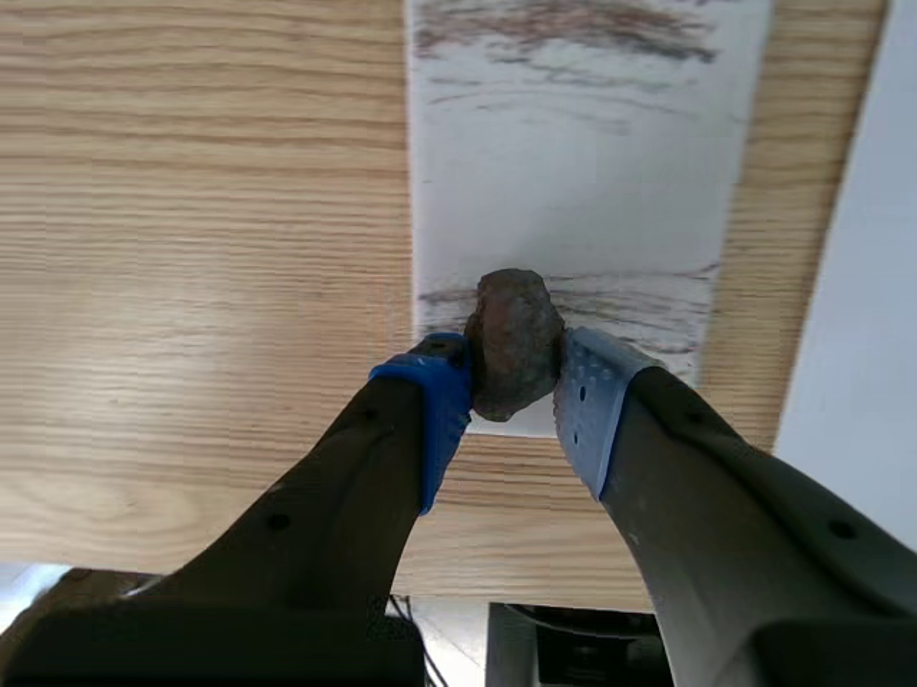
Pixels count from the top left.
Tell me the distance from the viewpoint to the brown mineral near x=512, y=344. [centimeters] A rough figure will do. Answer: Around 12 cm
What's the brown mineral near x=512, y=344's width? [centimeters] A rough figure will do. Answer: Around 2 cm
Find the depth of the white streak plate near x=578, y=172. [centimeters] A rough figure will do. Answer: Around 10 cm
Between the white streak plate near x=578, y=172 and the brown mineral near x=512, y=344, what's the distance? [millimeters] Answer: Around 39 mm
